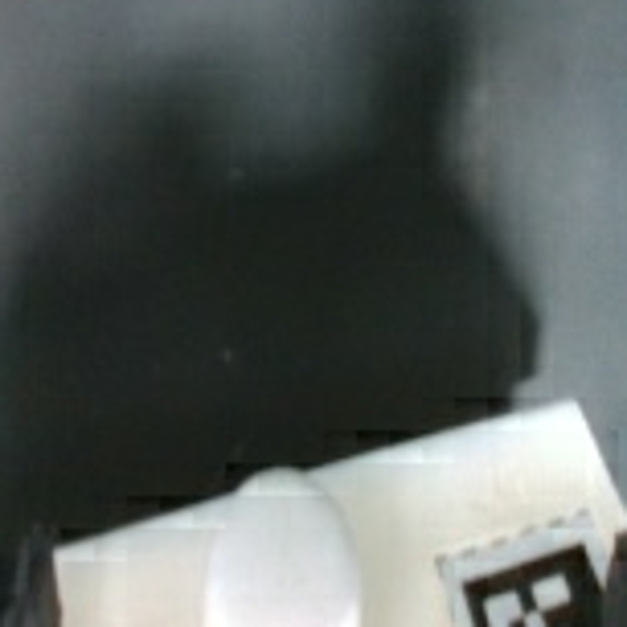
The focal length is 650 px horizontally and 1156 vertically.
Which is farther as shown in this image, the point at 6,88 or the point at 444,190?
the point at 444,190

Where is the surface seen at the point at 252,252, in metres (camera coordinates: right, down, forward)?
(-0.009, -0.005, 0.094)

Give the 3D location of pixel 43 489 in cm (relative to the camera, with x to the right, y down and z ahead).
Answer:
(-4.1, 1.5, 9.9)

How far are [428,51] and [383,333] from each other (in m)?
0.027

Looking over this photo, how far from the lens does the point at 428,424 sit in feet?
0.371

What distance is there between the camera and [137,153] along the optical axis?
8.4 centimetres

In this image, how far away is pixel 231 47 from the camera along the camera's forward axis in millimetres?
82

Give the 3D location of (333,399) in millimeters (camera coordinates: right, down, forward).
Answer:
(3, 8, 107)

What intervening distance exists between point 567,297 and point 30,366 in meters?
0.086

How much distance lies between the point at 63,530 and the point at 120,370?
1.8 cm

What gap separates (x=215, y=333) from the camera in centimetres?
9.7

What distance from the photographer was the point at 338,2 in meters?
0.084

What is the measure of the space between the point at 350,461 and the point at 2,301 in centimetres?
5.6

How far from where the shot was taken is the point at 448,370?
0.111 meters

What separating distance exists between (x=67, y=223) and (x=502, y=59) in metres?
0.062

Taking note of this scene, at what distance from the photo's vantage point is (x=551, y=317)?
0.112 m

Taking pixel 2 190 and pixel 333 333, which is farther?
pixel 333 333

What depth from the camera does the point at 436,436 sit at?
0.368 feet

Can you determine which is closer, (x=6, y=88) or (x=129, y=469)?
(x=6, y=88)

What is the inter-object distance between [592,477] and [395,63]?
0.048 m

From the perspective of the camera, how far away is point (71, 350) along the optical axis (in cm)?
9.2
